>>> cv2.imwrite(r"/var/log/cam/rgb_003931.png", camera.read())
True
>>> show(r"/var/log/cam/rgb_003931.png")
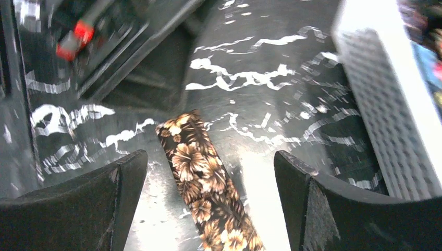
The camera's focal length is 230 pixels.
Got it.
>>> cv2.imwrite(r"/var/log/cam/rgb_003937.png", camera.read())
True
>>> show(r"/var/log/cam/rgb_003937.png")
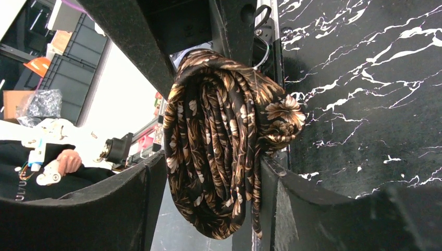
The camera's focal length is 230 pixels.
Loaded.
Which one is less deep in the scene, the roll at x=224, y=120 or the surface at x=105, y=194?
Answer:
The surface at x=105, y=194, by the look of it.
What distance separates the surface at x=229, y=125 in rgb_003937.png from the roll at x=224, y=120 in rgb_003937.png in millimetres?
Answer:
The distance is about 4 millimeters.
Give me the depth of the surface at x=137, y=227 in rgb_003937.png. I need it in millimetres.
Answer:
Close to 97 millimeters.
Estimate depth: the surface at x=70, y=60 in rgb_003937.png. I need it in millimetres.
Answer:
Its depth is about 2114 millimeters.
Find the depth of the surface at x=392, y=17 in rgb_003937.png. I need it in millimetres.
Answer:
Around 299 millimeters.
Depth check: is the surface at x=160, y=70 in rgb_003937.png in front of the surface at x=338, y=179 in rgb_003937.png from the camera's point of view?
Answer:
yes
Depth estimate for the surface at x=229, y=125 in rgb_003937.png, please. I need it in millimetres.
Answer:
It's roughly 114 millimeters from the lens.
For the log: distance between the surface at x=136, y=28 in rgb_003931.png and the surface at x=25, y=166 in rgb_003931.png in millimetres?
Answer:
Around 222 millimeters.
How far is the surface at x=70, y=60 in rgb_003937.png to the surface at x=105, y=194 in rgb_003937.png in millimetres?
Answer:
Approximately 2553 millimeters.
